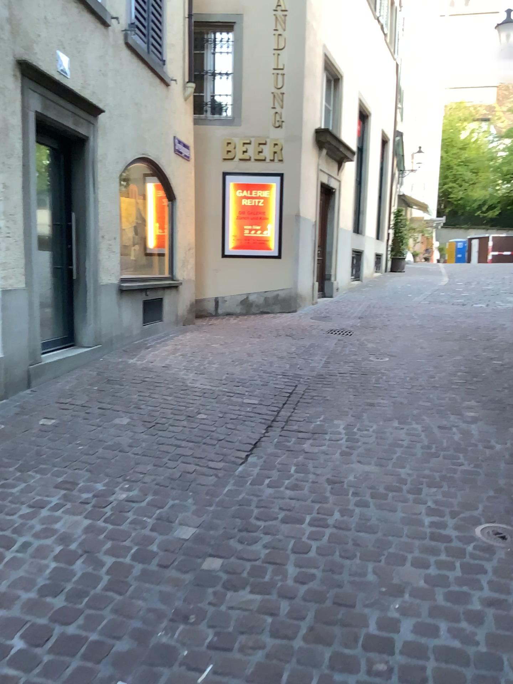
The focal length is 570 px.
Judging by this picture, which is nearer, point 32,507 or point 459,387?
point 32,507

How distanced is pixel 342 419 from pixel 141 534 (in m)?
1.97

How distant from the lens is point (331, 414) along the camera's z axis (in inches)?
166

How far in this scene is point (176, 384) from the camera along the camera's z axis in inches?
190

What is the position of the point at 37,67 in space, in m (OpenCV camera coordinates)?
(-1.63, -2.00, 4.24)

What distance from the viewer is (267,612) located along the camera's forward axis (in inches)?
78.8

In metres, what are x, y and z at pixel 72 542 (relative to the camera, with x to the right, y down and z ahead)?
(-0.77, 0.87, 2.38)

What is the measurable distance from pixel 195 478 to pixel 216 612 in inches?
44.1

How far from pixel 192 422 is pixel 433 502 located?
177 centimetres

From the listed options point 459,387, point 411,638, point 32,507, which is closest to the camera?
point 411,638

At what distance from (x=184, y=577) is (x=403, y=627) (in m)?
0.83

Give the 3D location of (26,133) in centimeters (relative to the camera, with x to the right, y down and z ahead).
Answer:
(-168, -147, 417)

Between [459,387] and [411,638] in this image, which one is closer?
[411,638]

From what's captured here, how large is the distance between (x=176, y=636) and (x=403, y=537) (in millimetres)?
1101

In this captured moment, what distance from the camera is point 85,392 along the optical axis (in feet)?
14.6

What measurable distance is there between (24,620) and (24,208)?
3.10 m

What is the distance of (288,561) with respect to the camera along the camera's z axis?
2318 mm

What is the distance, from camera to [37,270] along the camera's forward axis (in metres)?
4.60

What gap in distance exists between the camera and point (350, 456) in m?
3.41

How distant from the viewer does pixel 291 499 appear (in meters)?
2.87

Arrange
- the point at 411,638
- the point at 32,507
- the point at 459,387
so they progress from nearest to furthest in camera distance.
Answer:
1. the point at 411,638
2. the point at 32,507
3. the point at 459,387

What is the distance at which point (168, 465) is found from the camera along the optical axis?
3.23m

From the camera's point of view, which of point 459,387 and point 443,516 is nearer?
point 443,516
